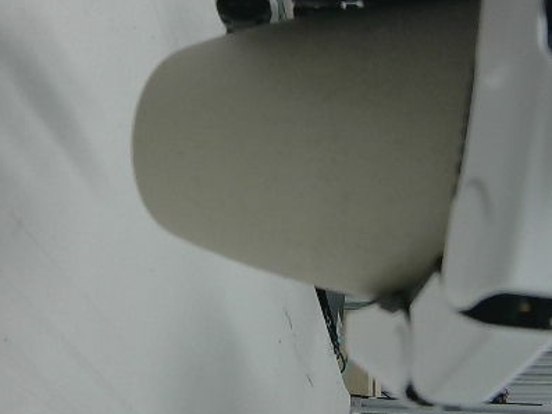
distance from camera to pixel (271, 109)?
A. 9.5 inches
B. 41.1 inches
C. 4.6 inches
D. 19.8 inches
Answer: C. 4.6 inches
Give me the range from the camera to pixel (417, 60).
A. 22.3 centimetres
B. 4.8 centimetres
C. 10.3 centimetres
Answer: C. 10.3 centimetres
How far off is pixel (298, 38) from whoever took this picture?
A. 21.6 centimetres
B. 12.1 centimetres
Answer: B. 12.1 centimetres
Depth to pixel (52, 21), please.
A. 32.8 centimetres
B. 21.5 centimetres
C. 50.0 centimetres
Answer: A. 32.8 centimetres
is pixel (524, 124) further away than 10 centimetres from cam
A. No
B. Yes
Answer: A. No
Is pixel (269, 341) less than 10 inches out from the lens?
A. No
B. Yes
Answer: A. No
